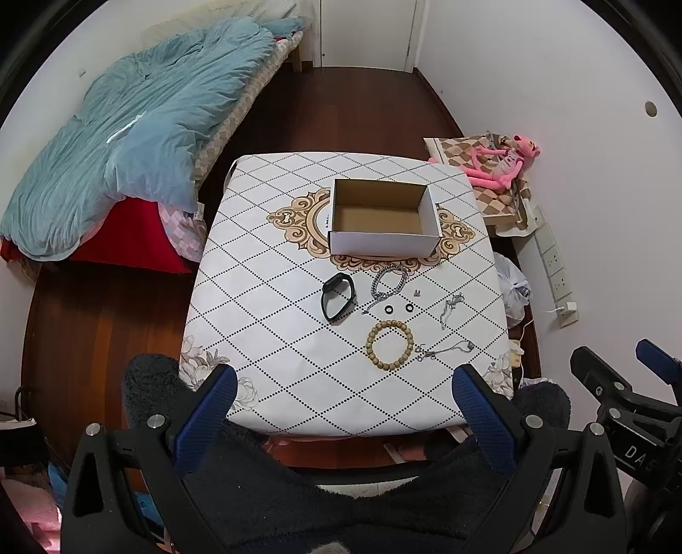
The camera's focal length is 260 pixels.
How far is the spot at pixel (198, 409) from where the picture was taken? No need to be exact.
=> Around 3 inches
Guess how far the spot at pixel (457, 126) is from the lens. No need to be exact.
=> Around 50 inches
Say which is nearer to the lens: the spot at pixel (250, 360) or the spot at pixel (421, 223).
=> The spot at pixel (250, 360)
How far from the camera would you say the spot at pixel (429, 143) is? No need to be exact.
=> Around 37 inches
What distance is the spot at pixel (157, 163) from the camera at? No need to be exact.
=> Around 16 inches
